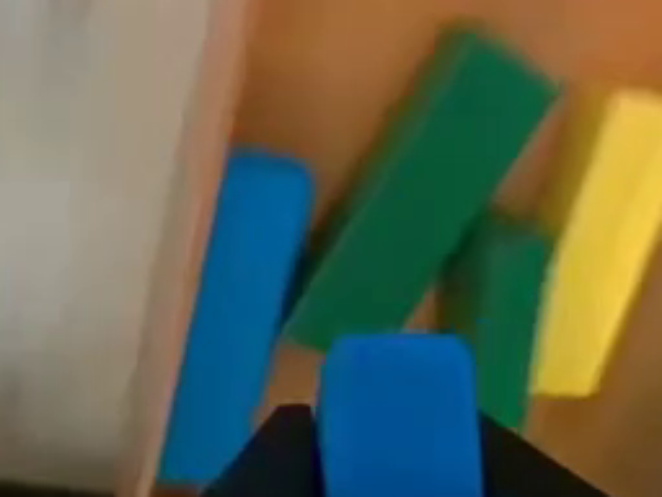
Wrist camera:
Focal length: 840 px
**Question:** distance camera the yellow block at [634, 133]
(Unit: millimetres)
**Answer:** 165 millimetres.

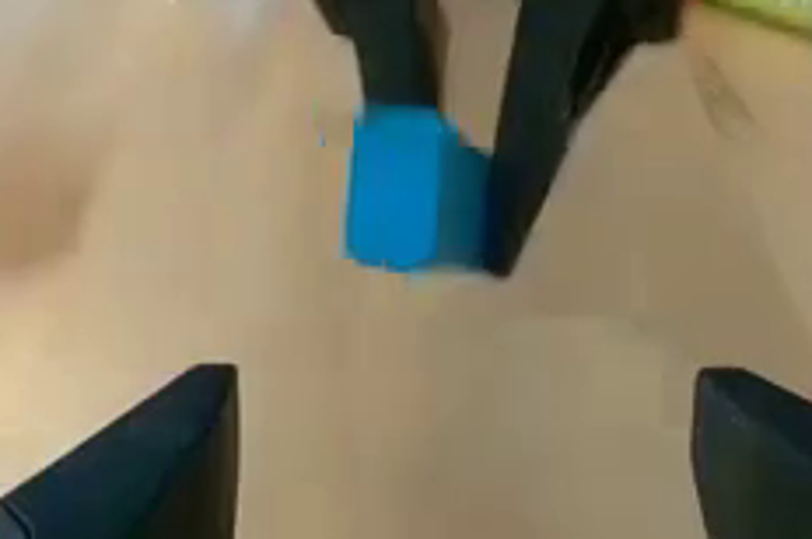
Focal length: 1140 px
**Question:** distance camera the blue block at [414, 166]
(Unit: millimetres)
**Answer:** 199 millimetres.

